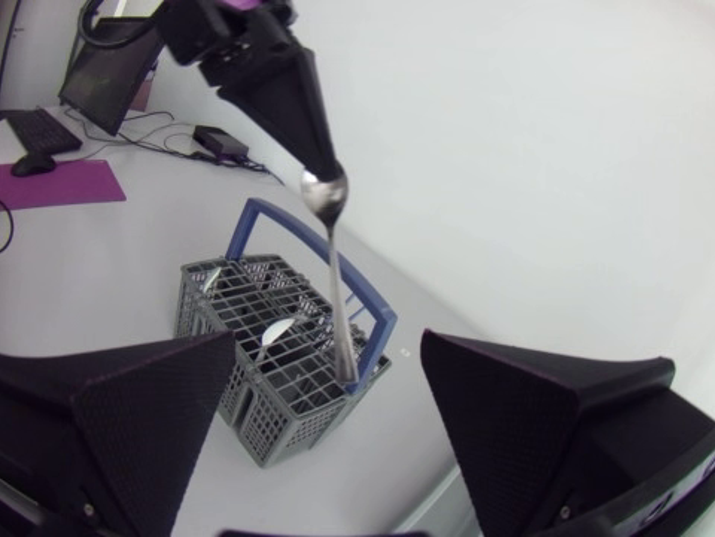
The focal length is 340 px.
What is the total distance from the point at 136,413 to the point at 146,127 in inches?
54.10

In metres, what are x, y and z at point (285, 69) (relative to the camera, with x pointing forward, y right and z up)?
(0.140, -0.033, 0.095)

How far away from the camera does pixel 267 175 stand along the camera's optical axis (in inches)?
43.75

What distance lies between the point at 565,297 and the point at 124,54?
137.5cm

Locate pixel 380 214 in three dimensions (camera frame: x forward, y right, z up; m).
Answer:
(0.913, 0.063, 0.147)

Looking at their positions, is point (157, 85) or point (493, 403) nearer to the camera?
point (493, 403)

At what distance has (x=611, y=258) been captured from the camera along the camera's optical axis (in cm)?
58.9

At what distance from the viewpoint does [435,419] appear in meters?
0.479

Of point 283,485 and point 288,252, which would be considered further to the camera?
point 288,252

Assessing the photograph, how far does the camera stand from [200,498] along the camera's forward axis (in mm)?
245

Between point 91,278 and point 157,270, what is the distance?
0.115 metres

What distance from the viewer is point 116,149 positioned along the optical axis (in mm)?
778

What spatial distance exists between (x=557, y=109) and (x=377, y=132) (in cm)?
48.3

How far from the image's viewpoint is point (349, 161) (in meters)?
0.943

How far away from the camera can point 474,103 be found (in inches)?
27.99

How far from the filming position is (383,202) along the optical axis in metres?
0.901

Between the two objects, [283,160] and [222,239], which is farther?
[283,160]

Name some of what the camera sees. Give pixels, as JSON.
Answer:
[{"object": "spoon", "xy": [338, 284]}]
